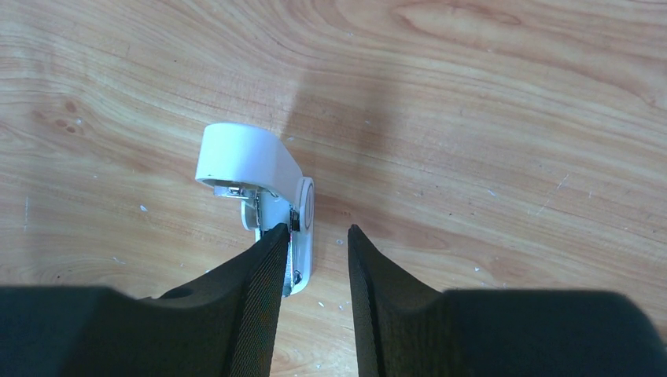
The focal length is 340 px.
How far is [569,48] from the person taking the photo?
0.130 metres

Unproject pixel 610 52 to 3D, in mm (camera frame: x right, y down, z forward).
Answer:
(108, -52, 129)

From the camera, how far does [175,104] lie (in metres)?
0.155

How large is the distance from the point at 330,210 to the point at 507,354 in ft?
0.444

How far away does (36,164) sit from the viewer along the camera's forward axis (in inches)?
6.86

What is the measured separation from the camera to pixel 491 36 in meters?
0.132

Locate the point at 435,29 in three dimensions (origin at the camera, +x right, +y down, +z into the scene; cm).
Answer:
(4.2, -6.2, 13.3)

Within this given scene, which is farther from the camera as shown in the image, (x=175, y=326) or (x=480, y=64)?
(x=480, y=64)

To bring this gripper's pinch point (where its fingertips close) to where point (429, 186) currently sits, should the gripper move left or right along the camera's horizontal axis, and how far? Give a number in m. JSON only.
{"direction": "right", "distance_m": 0.051}

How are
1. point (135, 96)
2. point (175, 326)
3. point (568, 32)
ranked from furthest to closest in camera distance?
point (135, 96), point (568, 32), point (175, 326)

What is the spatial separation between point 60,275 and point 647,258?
0.310m

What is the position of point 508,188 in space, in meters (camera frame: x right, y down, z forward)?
(0.080, 0.001, 0.151)

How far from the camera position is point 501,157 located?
0.483 feet

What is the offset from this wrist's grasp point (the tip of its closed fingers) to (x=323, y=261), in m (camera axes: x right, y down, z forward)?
(0.002, 0.019, 0.026)

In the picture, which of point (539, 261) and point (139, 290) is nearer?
point (539, 261)

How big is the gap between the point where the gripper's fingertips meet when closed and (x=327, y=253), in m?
0.028

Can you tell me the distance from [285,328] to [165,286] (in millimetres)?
73

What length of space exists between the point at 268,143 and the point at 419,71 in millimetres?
80

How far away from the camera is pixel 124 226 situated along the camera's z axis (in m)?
0.181

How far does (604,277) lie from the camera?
0.528 feet

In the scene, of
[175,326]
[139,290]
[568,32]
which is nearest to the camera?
[175,326]

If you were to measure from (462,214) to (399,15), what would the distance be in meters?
0.091

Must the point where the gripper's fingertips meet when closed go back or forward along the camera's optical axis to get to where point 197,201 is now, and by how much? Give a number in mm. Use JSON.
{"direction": "forward", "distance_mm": 22}

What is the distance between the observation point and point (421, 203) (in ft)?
0.520

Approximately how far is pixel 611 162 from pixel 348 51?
0.121 metres

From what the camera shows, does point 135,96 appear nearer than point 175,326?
No

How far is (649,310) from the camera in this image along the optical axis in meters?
0.164
